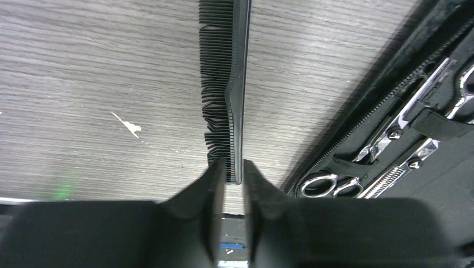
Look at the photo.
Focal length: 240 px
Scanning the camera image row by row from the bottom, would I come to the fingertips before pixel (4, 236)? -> No.
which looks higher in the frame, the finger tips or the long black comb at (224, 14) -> The long black comb at (224, 14).
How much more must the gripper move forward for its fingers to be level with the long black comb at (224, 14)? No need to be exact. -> About 0.03 m.
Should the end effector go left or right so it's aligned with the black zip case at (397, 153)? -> Right.
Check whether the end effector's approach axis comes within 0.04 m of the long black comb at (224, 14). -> No.
